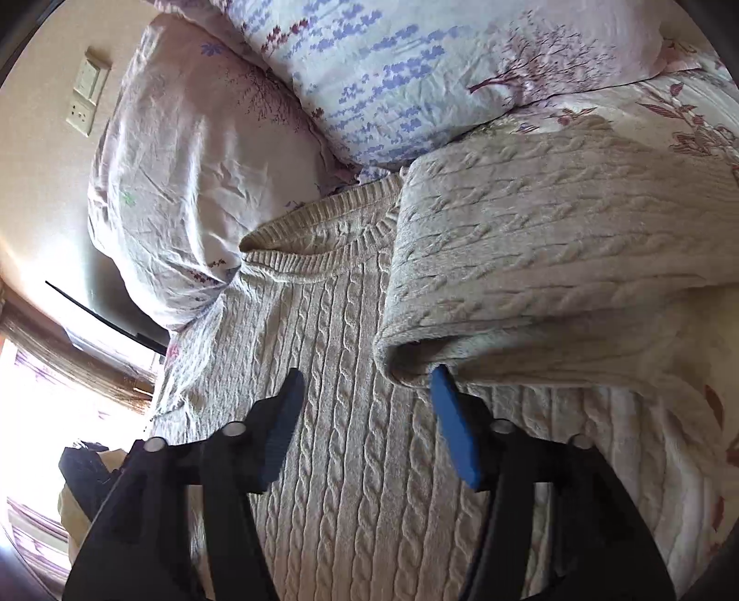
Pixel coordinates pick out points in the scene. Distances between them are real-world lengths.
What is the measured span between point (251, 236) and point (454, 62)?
0.245m

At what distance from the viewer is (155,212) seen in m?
0.255

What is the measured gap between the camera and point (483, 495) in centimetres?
8.6

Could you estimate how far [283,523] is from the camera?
0.425 ft

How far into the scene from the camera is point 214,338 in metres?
0.335

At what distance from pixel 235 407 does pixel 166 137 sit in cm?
27.3

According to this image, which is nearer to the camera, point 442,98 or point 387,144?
point 442,98

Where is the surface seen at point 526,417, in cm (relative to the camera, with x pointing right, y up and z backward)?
(6.4, -4.7, -9.6)

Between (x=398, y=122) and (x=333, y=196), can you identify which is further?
(x=333, y=196)

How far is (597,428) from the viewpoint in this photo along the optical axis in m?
0.073

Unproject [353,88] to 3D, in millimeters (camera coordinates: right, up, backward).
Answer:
(-12, 171, -185)

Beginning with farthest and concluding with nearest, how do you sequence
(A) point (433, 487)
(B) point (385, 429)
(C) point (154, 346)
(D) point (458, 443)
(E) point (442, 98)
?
(C) point (154, 346) → (E) point (442, 98) → (B) point (385, 429) → (A) point (433, 487) → (D) point (458, 443)

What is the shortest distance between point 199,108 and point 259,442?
276 mm

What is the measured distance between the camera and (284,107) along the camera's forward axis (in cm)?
22.0

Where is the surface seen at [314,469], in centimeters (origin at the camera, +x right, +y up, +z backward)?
(-3.2, -9.7, -14.1)

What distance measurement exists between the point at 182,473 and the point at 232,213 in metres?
0.256

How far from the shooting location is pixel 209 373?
0.983ft

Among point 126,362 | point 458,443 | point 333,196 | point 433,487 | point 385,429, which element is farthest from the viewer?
point 126,362

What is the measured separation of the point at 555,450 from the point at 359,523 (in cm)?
9.8

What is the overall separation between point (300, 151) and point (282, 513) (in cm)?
29.0

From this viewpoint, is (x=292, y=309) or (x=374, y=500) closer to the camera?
(x=374, y=500)

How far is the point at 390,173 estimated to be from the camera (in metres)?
0.240

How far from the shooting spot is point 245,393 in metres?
0.222
